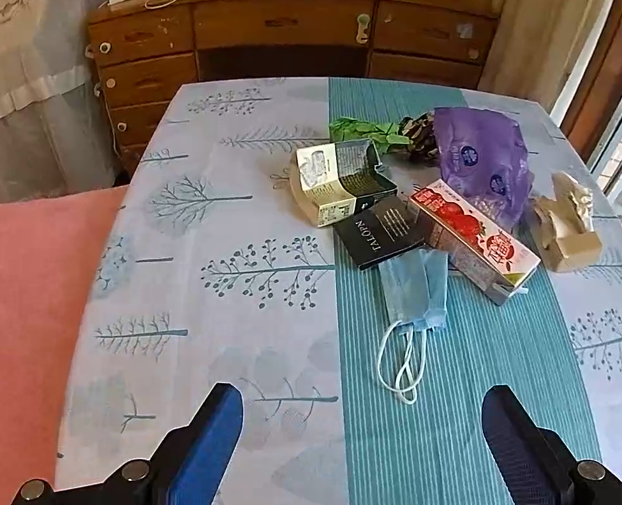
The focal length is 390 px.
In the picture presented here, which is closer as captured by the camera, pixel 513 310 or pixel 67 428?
pixel 67 428

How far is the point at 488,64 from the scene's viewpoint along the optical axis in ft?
3.131

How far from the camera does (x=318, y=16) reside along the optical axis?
925 mm

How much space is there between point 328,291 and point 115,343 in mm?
205

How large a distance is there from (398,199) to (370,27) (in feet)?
2.580

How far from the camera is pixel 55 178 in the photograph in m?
1.185

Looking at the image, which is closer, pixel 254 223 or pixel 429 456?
pixel 429 456

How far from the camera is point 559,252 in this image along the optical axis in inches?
14.11

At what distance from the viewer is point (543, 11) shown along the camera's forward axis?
65.0 cm

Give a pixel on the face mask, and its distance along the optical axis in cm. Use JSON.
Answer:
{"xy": [413, 296], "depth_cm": 33.6}

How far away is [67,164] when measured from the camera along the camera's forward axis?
3.787 ft

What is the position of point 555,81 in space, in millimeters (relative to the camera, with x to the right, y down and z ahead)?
(513, -392, 676)

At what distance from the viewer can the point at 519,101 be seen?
0.620 m

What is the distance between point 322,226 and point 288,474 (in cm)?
24.4

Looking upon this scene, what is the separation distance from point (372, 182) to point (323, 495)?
31.0 cm

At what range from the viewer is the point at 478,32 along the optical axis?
91.2 cm

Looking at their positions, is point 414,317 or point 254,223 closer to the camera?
point 414,317

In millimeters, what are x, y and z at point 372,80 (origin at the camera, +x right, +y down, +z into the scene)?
(97, -297, 625)
